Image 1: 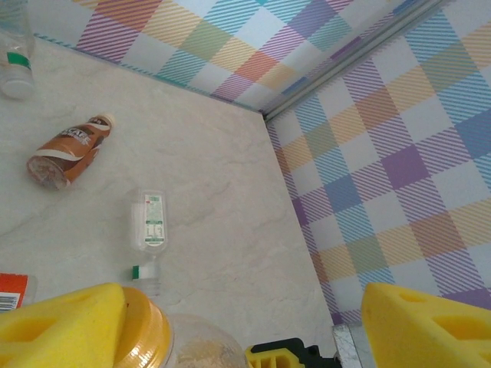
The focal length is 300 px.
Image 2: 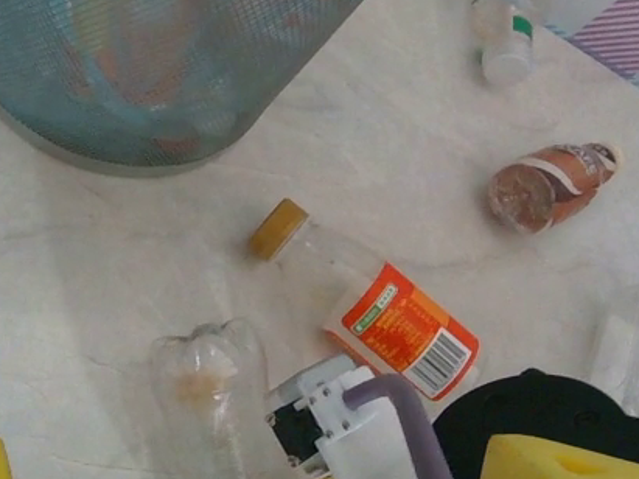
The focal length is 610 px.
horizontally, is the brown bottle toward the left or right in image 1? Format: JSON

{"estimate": "left"}

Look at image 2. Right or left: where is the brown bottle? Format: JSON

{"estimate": "right"}

